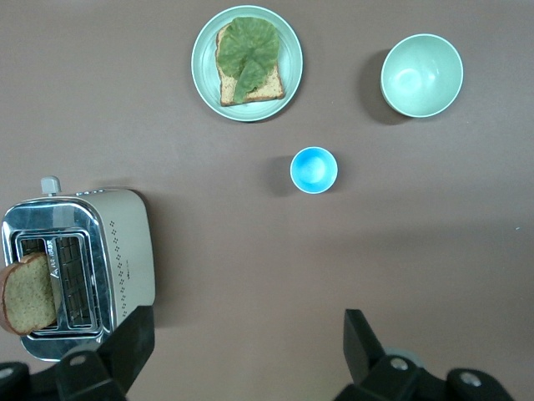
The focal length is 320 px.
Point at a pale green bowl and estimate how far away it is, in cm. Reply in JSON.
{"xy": [421, 78], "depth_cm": 57.7}
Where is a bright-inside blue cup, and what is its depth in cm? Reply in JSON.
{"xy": [314, 166], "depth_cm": 61.0}
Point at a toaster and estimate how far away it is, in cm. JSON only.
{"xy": [92, 233], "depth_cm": 46.3}
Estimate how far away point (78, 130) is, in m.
0.622
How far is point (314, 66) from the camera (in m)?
0.593
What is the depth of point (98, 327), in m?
0.484
